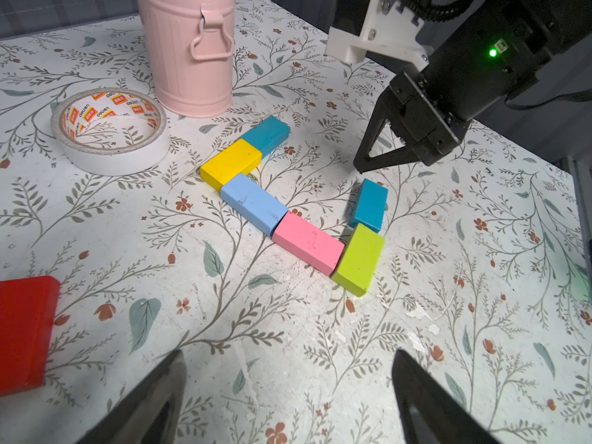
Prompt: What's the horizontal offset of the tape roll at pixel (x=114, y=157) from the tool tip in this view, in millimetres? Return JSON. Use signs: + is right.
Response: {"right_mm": -149}

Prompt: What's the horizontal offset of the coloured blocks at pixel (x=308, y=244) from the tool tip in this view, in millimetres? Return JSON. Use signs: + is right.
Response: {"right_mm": 18}

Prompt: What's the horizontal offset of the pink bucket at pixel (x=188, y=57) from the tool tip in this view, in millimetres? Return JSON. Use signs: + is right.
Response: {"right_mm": -96}

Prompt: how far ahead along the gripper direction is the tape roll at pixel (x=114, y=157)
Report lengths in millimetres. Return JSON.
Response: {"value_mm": 151}

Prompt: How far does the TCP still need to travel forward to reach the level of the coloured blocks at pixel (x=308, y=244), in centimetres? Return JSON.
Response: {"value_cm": 12.6}

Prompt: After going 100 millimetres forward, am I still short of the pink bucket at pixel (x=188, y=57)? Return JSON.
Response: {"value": true}

